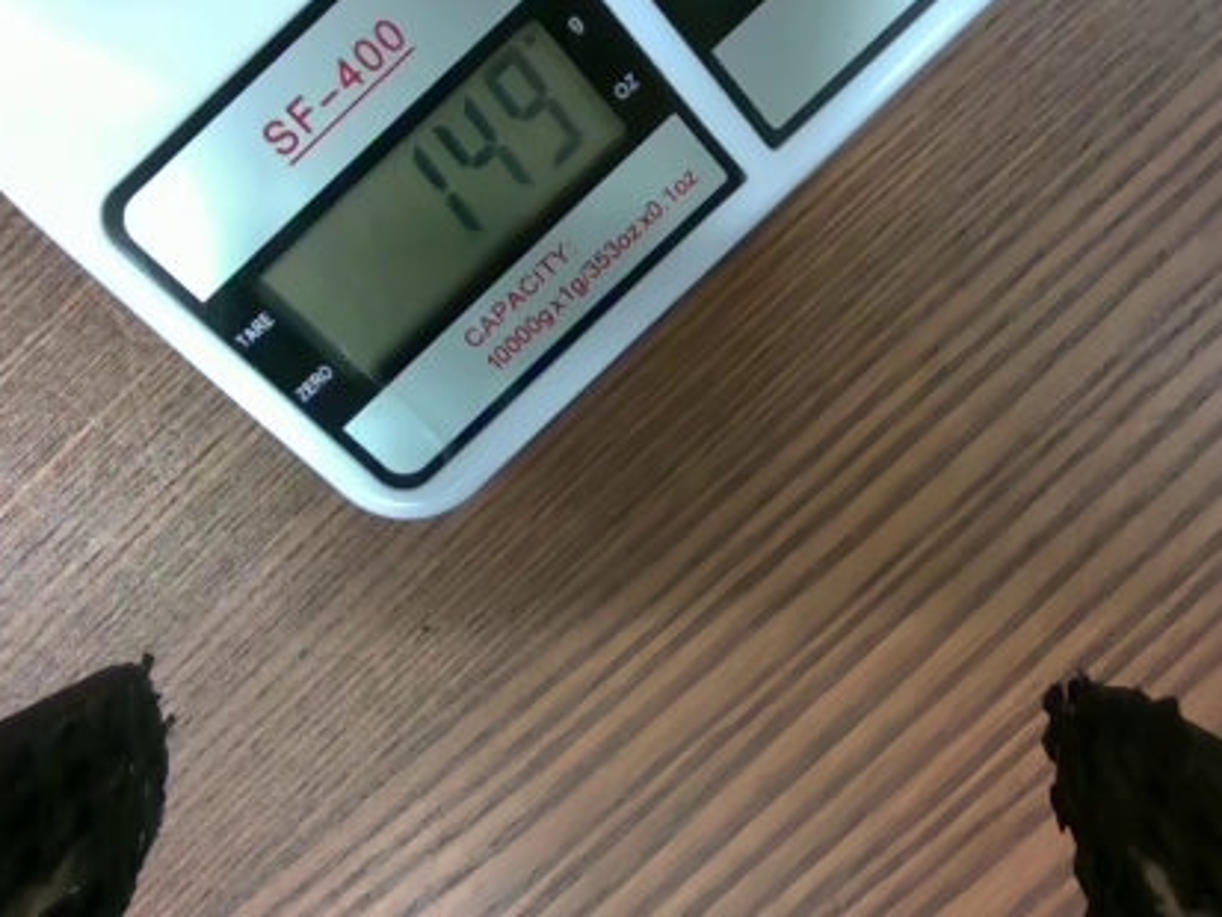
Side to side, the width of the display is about 1.9 centimeters.
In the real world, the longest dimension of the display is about 5.0 centimeters.
